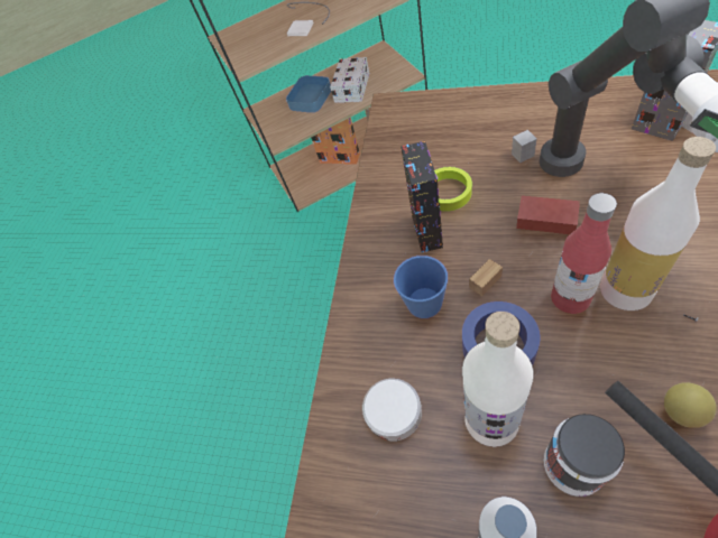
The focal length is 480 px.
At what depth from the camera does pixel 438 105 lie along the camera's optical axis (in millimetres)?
1089

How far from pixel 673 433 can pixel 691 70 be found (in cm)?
47.7

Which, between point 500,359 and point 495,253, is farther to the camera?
point 495,253

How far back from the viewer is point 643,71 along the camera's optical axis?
28.19 inches

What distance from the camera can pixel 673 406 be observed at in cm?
62.2

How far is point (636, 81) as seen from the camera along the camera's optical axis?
2.416 feet

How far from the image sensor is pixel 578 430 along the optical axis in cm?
55.8

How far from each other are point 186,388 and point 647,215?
1.385m

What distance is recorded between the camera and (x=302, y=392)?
145.9cm

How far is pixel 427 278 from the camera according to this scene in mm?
811

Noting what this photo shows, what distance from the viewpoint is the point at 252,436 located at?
4.638 ft

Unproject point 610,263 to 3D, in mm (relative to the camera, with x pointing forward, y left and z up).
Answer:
(715, -373, 7)

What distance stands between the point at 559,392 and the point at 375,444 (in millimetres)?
277

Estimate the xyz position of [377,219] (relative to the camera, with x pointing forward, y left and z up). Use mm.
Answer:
(942, -36, 97)

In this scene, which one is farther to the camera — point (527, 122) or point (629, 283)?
point (527, 122)

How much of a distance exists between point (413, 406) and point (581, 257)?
30.9cm

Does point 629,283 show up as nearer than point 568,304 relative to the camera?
Yes
